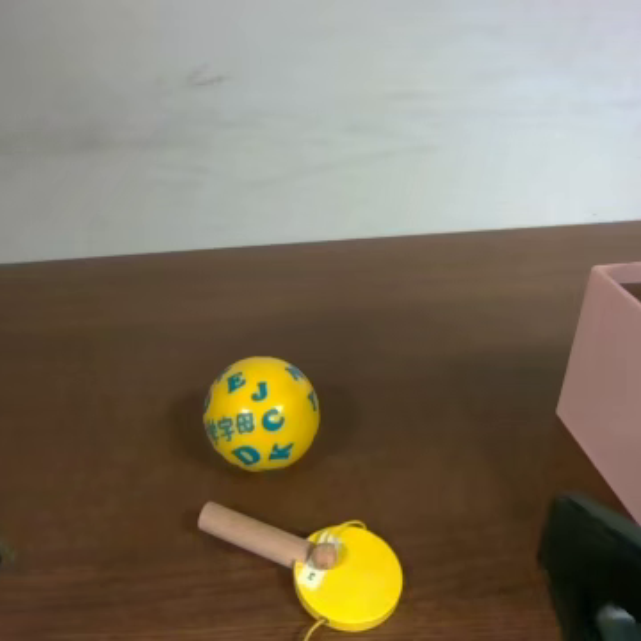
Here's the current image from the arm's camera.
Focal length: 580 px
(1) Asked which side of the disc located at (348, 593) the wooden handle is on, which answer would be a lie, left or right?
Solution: right
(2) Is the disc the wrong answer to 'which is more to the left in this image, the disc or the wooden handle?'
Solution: yes
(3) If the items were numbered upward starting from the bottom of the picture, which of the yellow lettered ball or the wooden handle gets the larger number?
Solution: the yellow lettered ball
